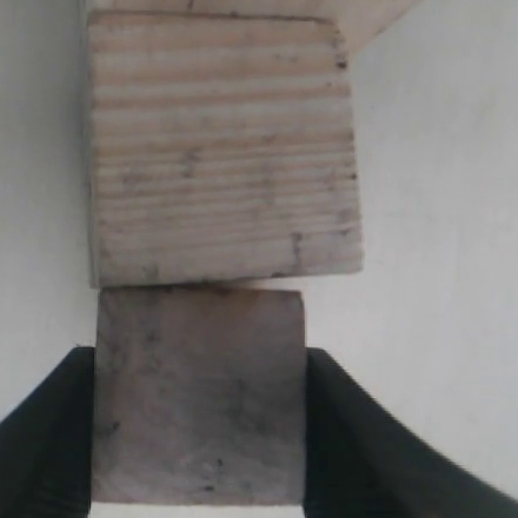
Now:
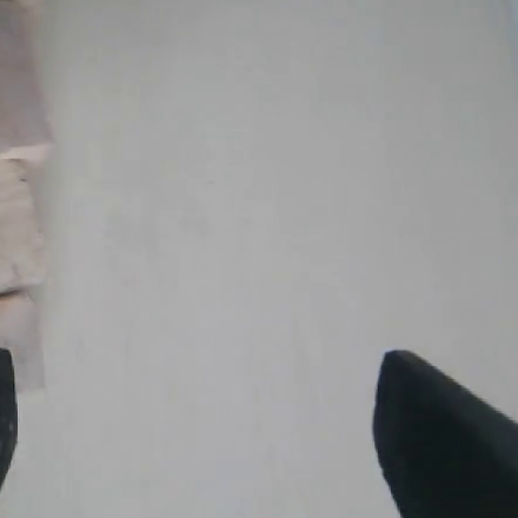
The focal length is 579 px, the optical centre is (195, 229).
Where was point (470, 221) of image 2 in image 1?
out of view
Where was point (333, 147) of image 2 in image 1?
out of view
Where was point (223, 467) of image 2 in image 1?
out of view
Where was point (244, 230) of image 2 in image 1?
out of view
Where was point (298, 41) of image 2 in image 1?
out of view
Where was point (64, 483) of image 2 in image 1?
out of view
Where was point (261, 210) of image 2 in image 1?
out of view
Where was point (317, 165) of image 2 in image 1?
out of view
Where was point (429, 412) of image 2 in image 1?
on the gripper
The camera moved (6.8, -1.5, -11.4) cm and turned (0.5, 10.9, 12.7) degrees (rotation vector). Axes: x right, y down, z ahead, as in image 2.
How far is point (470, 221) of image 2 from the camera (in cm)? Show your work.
In image 1: out of view, so can't triangulate
Depth ~ 37.3 cm
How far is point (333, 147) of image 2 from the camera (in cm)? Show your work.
In image 1: out of view, so can't triangulate
Depth ~ 34.5 cm
